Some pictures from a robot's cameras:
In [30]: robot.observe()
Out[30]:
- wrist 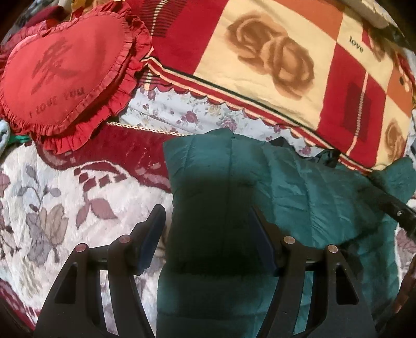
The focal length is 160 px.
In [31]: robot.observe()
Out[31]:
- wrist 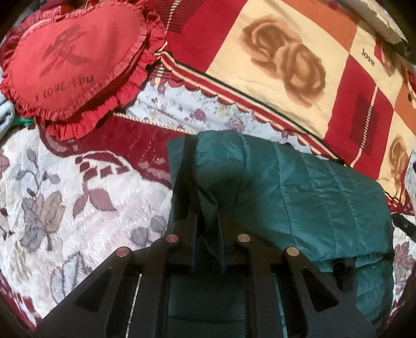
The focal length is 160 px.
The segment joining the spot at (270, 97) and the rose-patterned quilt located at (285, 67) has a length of 79 mm.
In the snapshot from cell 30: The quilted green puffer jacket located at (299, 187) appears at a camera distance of 178 mm.
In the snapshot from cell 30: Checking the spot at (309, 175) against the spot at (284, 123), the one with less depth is the spot at (309, 175).
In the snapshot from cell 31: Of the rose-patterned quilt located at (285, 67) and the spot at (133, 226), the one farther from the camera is the rose-patterned quilt located at (285, 67).
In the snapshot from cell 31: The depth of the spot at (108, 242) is 144 mm.
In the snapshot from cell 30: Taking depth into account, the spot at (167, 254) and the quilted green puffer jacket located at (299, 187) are 171 mm apart.
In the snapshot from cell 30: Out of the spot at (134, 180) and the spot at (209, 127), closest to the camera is the spot at (134, 180).
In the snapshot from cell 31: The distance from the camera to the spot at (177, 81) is 272 mm.
